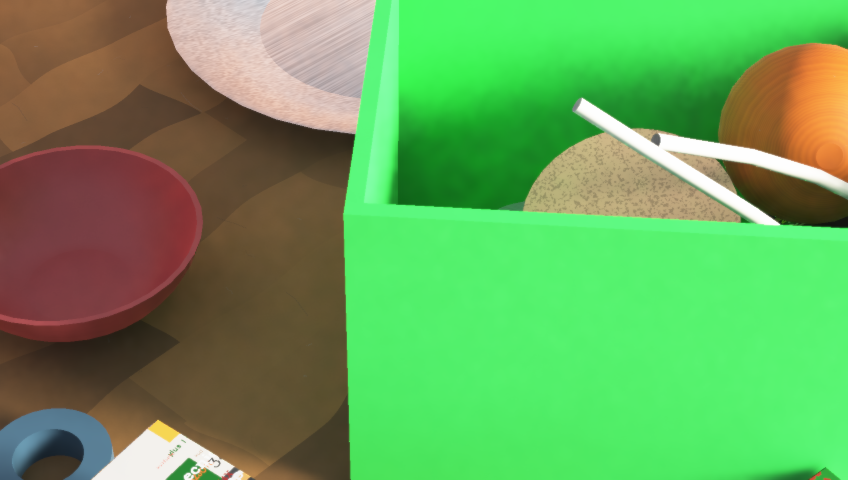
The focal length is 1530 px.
Q1. From this vantage point, how far off is the bowl at [90, 240] in inches?
A1. Approximately 32.2 inches.

Q2. From this vantage point, how far off is the point at [335, 322] in inches?
A2. Approximately 30.8 inches.

Q3. From this vantage point, how far off is the point at [23, 297] in inches?
A3. Approximately 31.0 inches.

Q4. From this vantage point, how far off is the point at [581, 464] in inches?
A4. Approximately 26.9 inches.

Q5. From this vantage point, how far off is the point at [61, 251] in inches?
A5. Approximately 32.0 inches.

